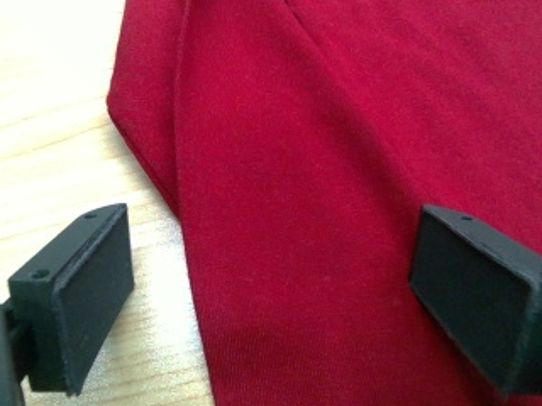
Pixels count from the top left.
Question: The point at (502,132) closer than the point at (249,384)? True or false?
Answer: false

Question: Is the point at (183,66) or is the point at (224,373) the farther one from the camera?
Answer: the point at (183,66)

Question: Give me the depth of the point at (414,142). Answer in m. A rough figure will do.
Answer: roughly 0.13 metres

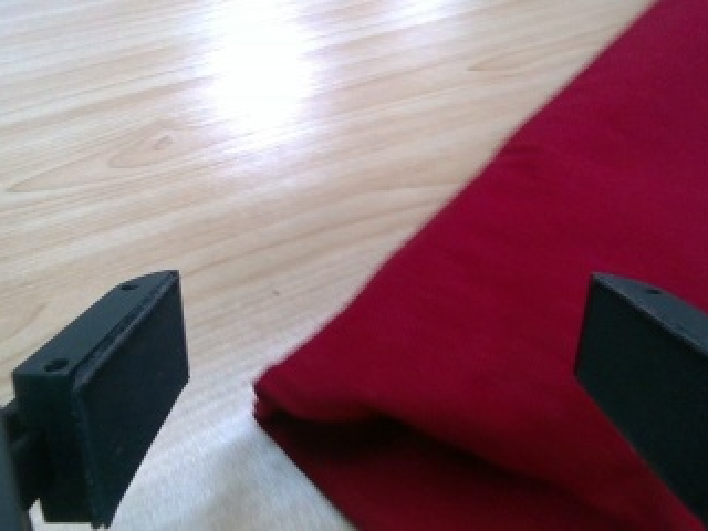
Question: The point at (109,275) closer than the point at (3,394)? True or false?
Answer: false

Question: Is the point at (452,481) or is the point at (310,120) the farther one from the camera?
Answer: the point at (310,120)

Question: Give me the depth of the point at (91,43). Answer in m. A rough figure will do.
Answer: roughly 0.24 metres

